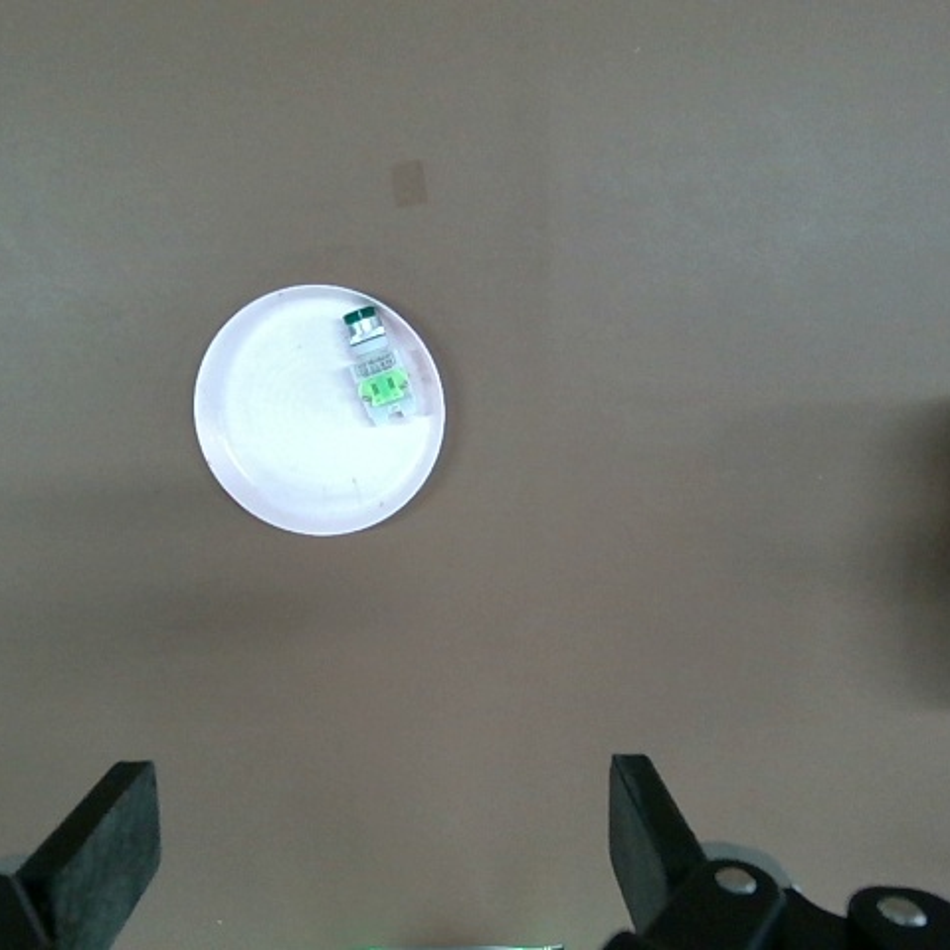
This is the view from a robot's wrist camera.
the pale round plate width across: 18.6 cm.
the pale round plate depth: 58.5 cm.
